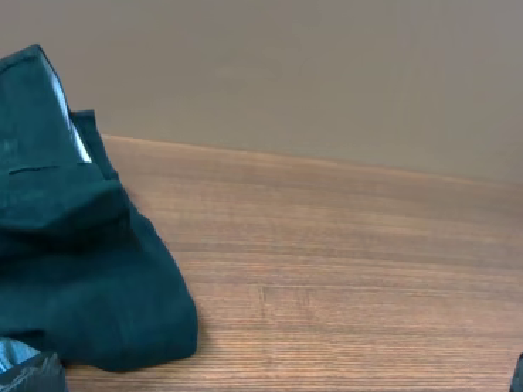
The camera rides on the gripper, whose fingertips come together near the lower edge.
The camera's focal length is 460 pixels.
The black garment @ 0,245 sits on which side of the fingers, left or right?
Left, I think.
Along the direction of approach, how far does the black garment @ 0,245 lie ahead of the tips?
Around 14.4 cm to go.
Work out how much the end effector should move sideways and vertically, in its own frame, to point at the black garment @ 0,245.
It's 15.8 cm to the left and 5.3 cm down in the gripper's frame.
